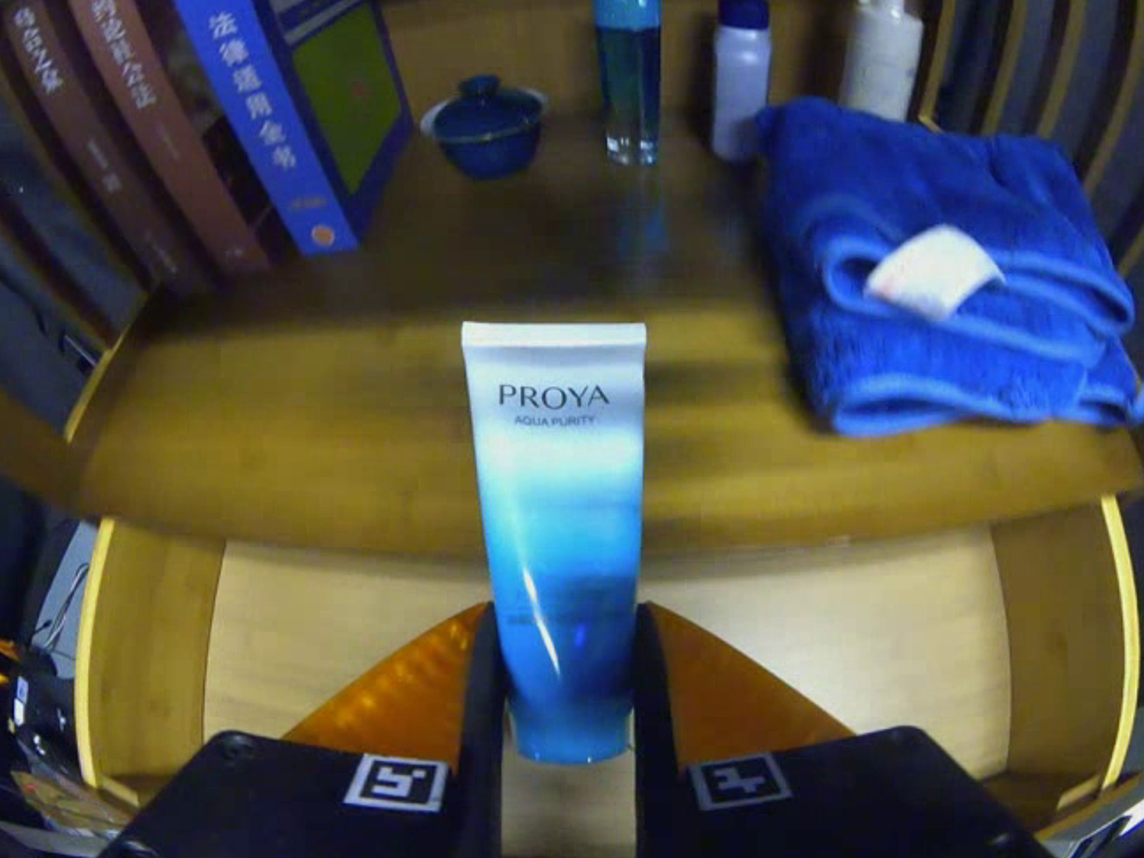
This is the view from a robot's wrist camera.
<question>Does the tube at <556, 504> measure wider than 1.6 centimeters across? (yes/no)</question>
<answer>Yes.</answer>
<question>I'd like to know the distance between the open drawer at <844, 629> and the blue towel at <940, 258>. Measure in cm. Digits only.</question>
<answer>23</answer>
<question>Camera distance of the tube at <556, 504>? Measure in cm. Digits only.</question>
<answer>11</answer>
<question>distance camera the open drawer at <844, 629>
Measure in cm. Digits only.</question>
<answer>26</answer>
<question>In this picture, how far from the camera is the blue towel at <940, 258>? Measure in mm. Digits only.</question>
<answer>169</answer>
